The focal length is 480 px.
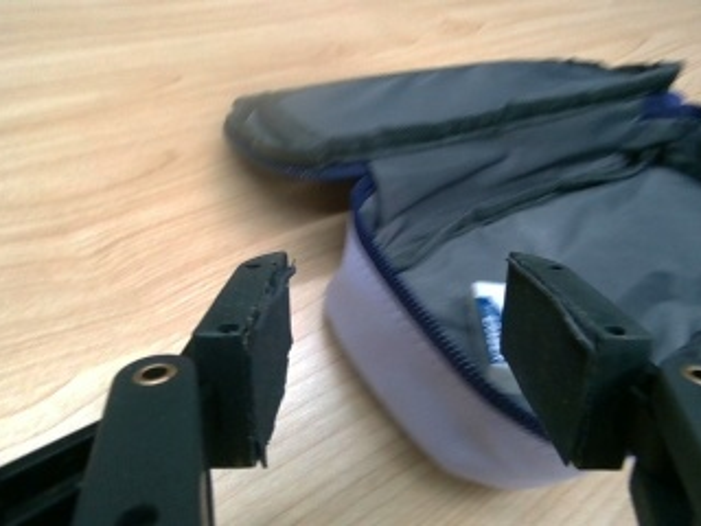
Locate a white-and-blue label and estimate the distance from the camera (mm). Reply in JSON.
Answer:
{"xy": [487, 314], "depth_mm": 176}

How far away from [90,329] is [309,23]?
0.257m

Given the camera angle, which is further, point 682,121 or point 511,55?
point 511,55

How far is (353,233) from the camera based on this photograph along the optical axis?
17.3 cm

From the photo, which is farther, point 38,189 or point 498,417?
point 38,189

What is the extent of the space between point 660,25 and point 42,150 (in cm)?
48.2

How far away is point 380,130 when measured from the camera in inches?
7.73

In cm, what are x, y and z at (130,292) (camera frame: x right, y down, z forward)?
(-7.8, 1.0, 16.7)

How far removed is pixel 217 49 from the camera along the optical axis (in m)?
0.283

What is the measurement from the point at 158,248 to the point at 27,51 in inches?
6.57

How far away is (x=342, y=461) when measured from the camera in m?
0.141

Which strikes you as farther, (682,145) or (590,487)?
(682,145)

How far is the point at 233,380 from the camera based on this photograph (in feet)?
0.238

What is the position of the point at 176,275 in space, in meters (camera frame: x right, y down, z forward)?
(-0.064, 0.004, 0.175)

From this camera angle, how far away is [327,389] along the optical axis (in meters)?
0.155

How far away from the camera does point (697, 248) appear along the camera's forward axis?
0.220 metres

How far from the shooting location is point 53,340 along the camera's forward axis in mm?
152

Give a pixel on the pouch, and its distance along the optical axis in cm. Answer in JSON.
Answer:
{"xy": [610, 220], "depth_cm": 22.8}

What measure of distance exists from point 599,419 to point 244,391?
0.178 feet
